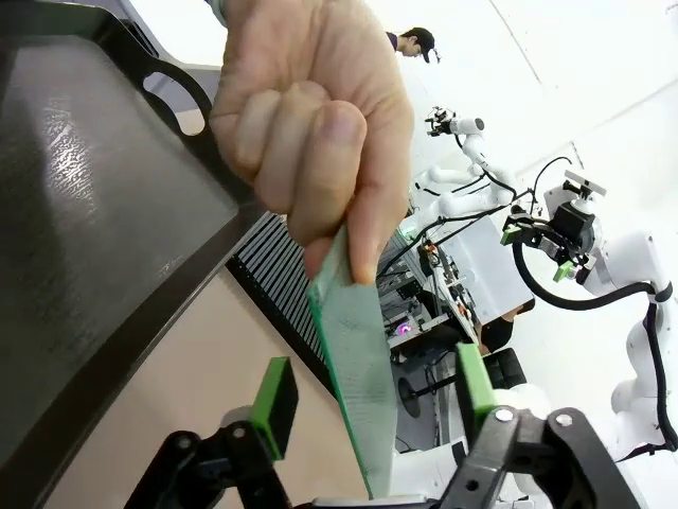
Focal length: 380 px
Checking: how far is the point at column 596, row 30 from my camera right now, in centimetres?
294.7 cm
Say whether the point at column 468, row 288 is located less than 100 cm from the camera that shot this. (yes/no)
no
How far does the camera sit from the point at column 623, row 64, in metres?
3.033 m
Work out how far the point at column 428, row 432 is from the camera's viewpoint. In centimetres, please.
316.4 cm
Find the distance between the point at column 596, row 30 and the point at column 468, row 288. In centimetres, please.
337.0 cm
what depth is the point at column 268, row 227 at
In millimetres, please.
576 mm
